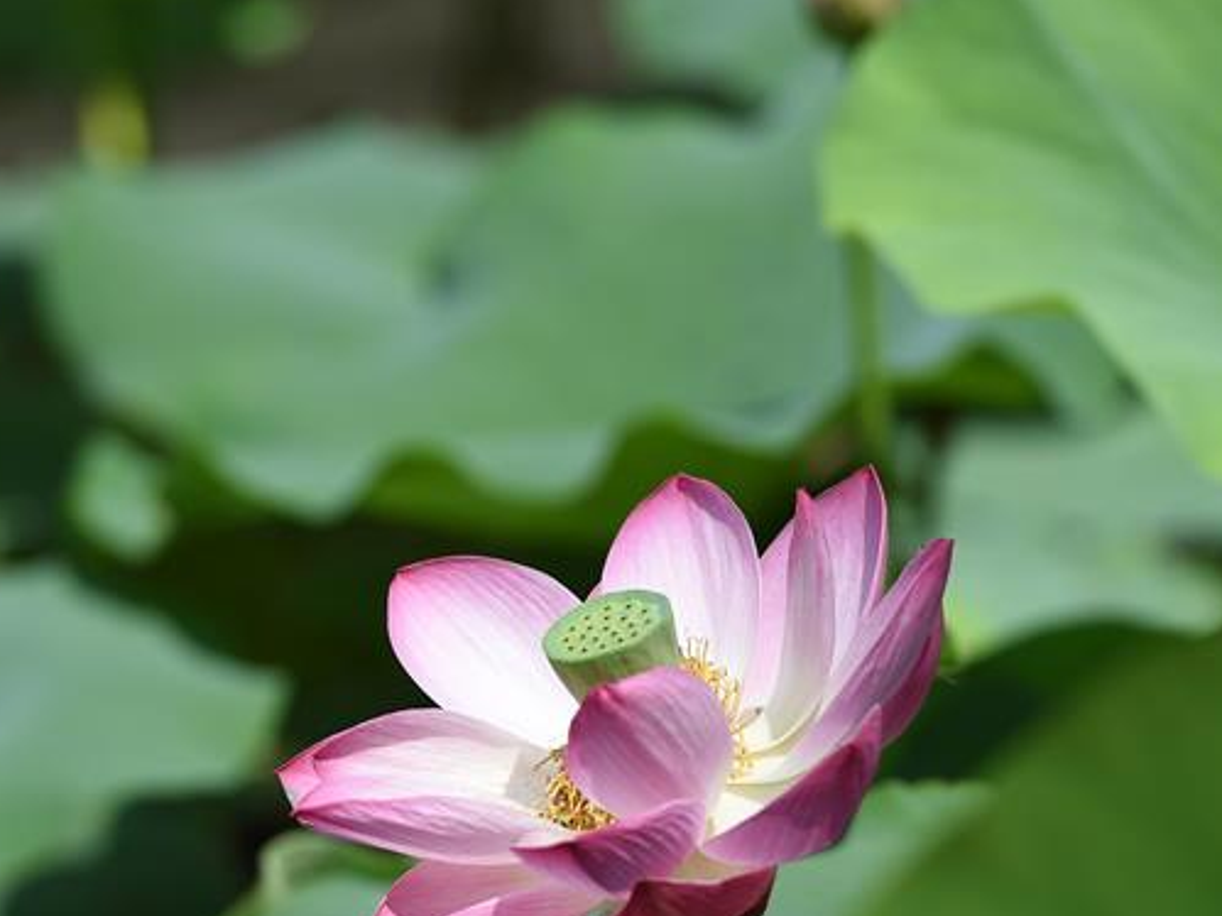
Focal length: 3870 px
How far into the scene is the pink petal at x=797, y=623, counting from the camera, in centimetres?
Close to 105.4 cm.
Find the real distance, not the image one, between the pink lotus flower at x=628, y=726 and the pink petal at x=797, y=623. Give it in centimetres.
They're about 9.9 cm apart.
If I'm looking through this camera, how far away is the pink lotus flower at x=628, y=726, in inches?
It's 38.2 in away.
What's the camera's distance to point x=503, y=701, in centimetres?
It's 108.9 cm away.
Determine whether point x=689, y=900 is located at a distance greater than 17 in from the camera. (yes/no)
yes
